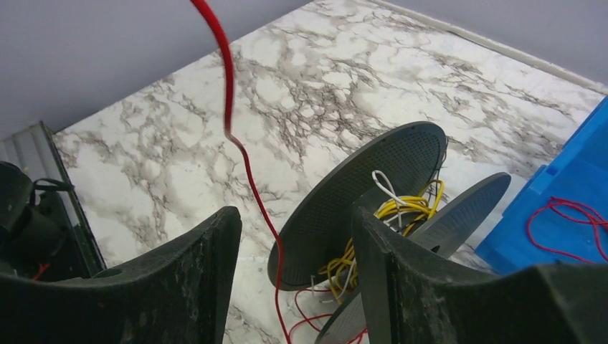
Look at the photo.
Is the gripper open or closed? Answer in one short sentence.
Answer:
The gripper is open.
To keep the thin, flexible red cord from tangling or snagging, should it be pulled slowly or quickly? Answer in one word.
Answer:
Slowly
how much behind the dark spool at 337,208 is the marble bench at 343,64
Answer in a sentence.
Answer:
From the camera, the marble bench at 343,64 is more distant than the dark spool at 337,208 by 36.0cm.
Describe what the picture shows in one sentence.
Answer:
Two black gripper fingers are in front of a dark spool holding yellow and white cords on a marble-patterned surface, with a red cord hanging in the foreground and a blue bin at the right.
